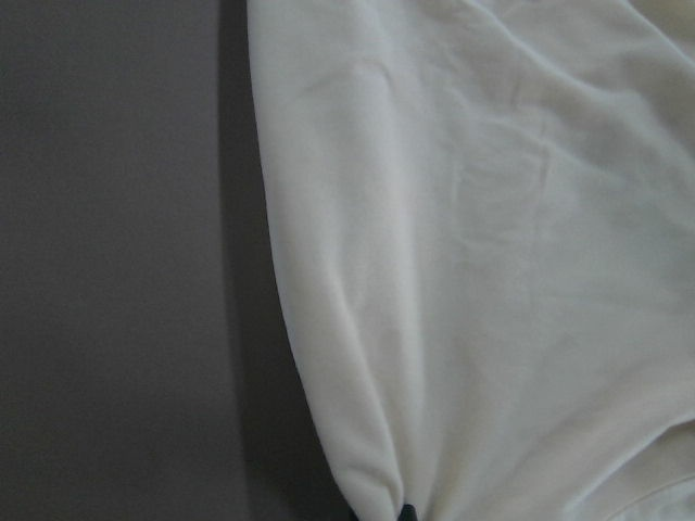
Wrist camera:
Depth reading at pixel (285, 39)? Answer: Roughly 18.2 centimetres
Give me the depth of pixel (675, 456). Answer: Roughly 19.9 centimetres
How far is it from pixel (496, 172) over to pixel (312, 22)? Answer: Roughly 9.2 centimetres
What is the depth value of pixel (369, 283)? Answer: Roughly 17.6 centimetres
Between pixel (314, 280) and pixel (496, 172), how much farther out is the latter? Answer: Roughly 3.5 centimetres
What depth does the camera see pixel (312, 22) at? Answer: Roughly 18.6 centimetres
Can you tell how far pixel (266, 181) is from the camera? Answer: Roughly 17.4 centimetres
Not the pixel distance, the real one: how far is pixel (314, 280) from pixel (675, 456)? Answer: Roughly 16.1 centimetres
